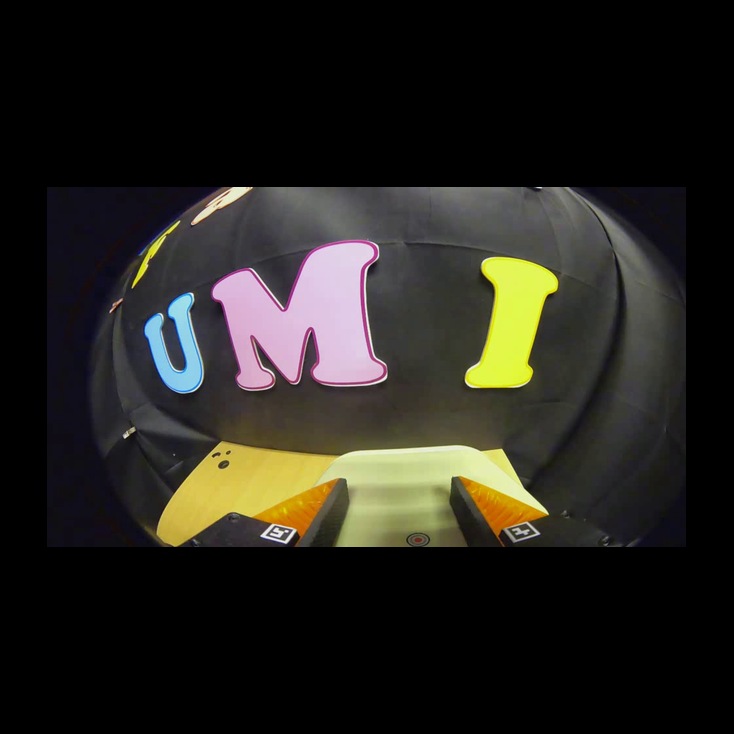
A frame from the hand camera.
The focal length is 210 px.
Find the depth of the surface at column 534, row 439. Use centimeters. 42.2
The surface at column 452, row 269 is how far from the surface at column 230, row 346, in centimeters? 46.8
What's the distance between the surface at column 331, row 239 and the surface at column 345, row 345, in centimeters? 21.9
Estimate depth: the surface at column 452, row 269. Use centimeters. 28.4
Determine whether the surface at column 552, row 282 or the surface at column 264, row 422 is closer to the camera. surface at column 552, row 282
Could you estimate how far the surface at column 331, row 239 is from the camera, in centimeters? 28.5
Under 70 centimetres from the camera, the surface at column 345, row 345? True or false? True
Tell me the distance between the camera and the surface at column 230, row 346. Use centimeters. 40.1
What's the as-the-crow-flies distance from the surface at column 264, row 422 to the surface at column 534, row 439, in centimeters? 78.0
